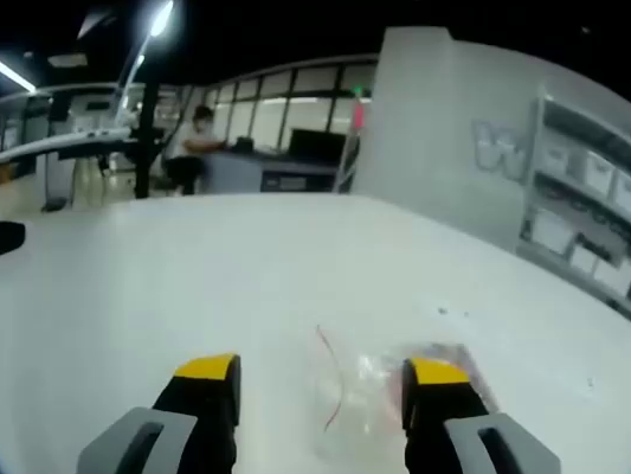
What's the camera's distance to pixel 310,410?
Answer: 0.113 metres
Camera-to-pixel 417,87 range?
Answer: 2.032 metres
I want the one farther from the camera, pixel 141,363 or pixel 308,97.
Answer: pixel 308,97
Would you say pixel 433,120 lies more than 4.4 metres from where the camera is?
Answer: no
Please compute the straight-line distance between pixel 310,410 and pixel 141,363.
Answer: 0.104 metres
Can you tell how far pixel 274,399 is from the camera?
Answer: 0.116 metres
